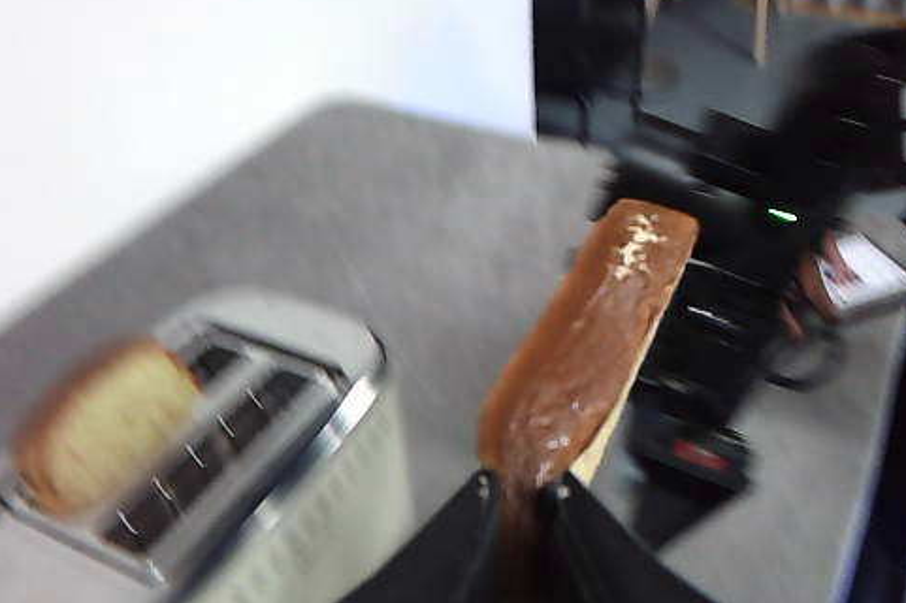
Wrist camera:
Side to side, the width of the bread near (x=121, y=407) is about 63mm.
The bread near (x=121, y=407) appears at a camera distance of 469mm.
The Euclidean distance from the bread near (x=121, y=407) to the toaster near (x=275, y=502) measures 105mm.
